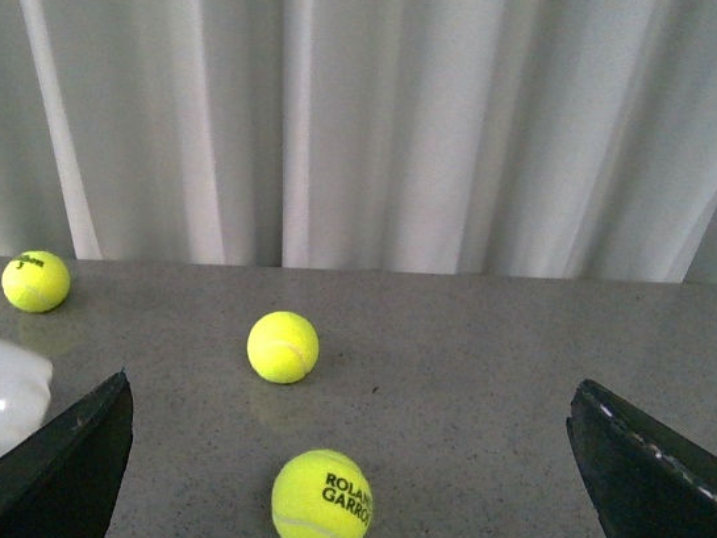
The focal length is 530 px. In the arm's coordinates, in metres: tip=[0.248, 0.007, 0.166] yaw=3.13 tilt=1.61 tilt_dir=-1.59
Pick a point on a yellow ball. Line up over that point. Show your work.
Yellow ball: at (322, 507)
Spot straight below the gripper: below the picture
Offset right in the picture ≈ 0.002 m
Offset up in the picture ≈ 0.139 m
Picture right, in the arm's axes = (cos(yaw), sin(yaw)) = (cos(3.13), sin(3.13)) = (-1.000, 0.012)
Picture up, in the arm's axes = (-sin(yaw), cos(yaw)) = (-0.012, -1.000)
Move = offset right * picture right + offset up * picture up = 0.002 * (-1.000, 0.012) + 0.139 * (-0.012, -1.000) = (-0.004, -0.139) m
Target = tip + move = (0.248, 0.007) + (-0.004, -0.139) = (0.244, -0.132) m
Length of the move = sqrt((-0.004)^2 + (-0.139)^2) = 0.139 m
Lined up before the move (within 0.02 m)? 0.139 >= 0.02, so no
